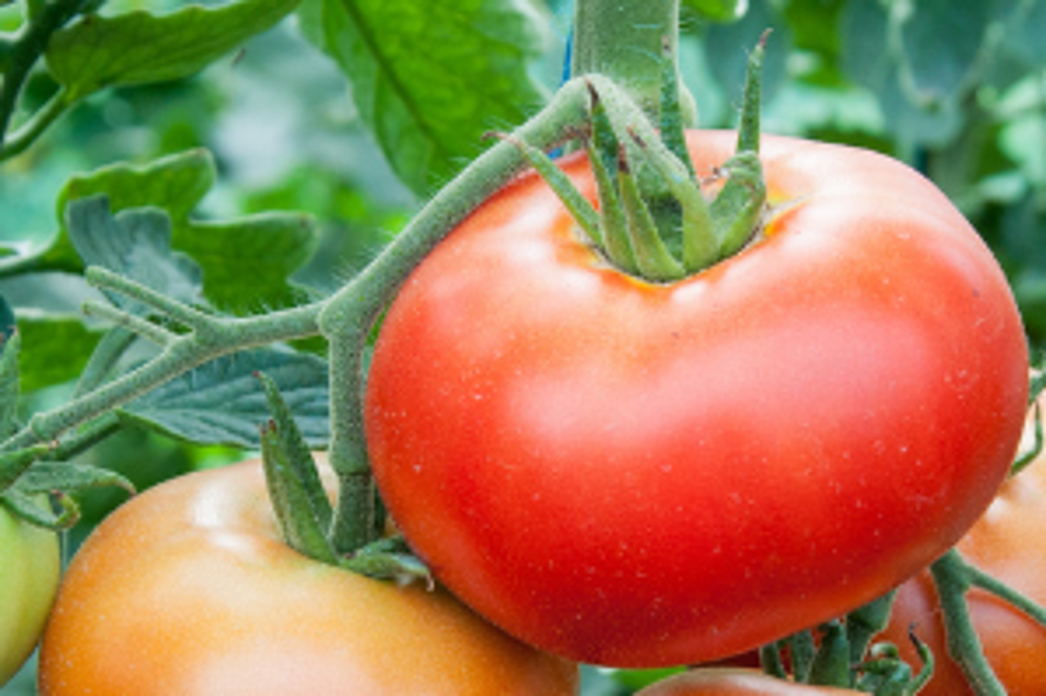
What's the depth of the ripe red tomato located at (697, 414) in this frame?
Answer:
~37.4 cm
The surface at (502, 253) or the surface at (935, 592), farther from camera?
Answer:
the surface at (935, 592)
Based on this photo, what's the distance between the surface at (750, 211) and the ripe red tomato located at (697, 414)?
Answer:
~3.3 cm
How far does the camera sit from the surface at (750, 211)?
Answer:
~39.0 cm
Looking at this photo, what's the depth of the surface at (592, 634)?
Answer:
~39.5 cm
